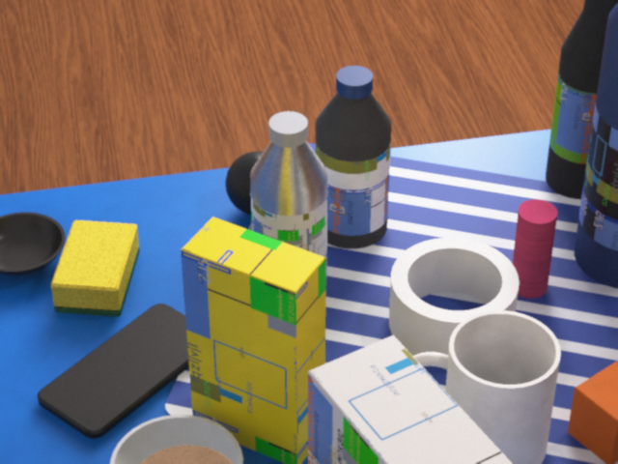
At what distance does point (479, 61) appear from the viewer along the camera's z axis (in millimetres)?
3105

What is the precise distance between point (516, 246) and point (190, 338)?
303mm

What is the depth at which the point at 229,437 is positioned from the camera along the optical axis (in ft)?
3.60

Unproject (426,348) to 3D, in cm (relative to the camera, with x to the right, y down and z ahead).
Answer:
(9.3, 9.2, 118.6)

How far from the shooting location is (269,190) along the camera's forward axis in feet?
3.84

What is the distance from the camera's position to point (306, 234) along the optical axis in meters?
1.19

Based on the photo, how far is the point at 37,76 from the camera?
3062 millimetres

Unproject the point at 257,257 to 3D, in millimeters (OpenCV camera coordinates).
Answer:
(-35, 17, 1023)

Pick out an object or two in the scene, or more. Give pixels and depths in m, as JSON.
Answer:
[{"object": "mug", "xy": [503, 362], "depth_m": 1.125}]

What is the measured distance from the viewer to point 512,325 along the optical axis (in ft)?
3.61

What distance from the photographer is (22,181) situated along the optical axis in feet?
9.17

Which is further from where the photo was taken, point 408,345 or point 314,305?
point 408,345

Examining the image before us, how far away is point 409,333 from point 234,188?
0.22 meters

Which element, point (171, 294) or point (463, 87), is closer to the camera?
point (171, 294)

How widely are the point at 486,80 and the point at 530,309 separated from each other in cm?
185.5

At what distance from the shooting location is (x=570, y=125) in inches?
51.60

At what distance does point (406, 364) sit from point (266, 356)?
0.17 m
